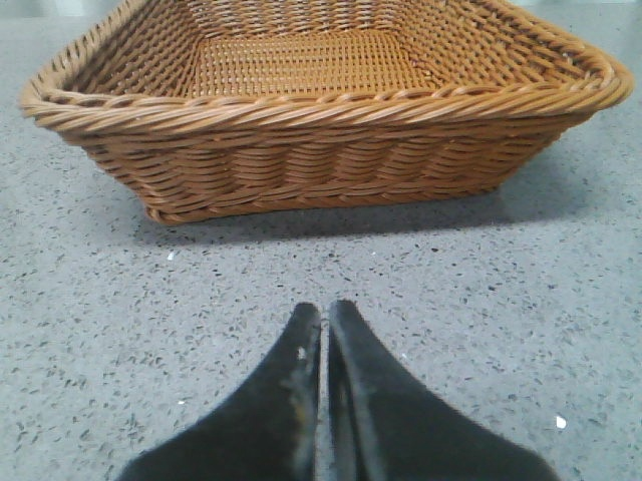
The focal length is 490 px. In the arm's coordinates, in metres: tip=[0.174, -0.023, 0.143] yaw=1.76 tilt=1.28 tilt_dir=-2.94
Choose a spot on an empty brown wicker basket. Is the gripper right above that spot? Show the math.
Empty brown wicker basket: at (310, 130)
Where the gripper would land: (315, 450)
Gap right in the picture ≈ -0.004 m
Gap up in the picture ≈ 0.095 m
Picture right, in the arm's axes = (cos(yaw), sin(yaw)) = (cos(1.76), sin(1.76)) = (-0.188, 0.982)
Picture up, in the arm's axes = (-sin(yaw), cos(yaw)) = (-0.982, -0.188)
Move = gap right × picture right + gap up × picture up = -0.004 × (-0.188, 0.982) + 0.095 × (-0.982, -0.188) = (-0.093, -0.022) m
Target = tip + move = (0.174, -0.023) + (-0.093, -0.022) = (0.081, -0.045) m
Distance to move = √((-0.093)² + (-0.022)²) = 0.096 m
Lined up (within 0.02 m)? 0.096 ≥ 0.02, so no
